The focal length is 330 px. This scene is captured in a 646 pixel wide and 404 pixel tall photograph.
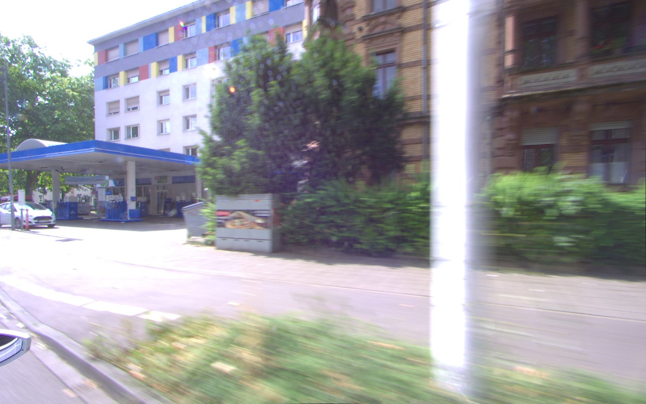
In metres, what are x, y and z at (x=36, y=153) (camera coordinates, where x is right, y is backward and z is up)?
(-19.64, -22.61, 3.58)

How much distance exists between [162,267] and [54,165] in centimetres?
2785

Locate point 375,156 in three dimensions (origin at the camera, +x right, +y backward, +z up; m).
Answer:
(1.39, -8.72, 1.32)

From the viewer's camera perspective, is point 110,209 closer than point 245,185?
No

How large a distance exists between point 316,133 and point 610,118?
9465 millimetres

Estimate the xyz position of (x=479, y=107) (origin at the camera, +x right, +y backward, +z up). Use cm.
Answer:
(96, -202, 59)

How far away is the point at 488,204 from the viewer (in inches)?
80.0

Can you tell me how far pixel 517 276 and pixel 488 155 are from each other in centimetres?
515

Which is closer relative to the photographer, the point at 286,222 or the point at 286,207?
the point at 286,222

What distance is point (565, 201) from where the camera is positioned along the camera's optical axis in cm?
634

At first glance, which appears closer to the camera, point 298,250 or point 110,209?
point 298,250

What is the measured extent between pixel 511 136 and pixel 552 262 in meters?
6.39

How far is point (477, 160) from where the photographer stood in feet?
6.62

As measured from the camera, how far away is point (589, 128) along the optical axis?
35.3 ft

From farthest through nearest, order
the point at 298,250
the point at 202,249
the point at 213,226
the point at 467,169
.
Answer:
1. the point at 213,226
2. the point at 202,249
3. the point at 298,250
4. the point at 467,169

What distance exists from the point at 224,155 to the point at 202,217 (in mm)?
3149

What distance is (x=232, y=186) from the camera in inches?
370

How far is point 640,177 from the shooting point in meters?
10.3

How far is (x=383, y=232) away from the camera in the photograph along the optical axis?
7.93 m

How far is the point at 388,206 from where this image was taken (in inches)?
304

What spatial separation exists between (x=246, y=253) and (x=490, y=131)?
8.04 meters

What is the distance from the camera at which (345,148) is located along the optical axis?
8.86 m

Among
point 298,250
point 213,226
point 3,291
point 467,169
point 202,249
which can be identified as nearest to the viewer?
point 467,169
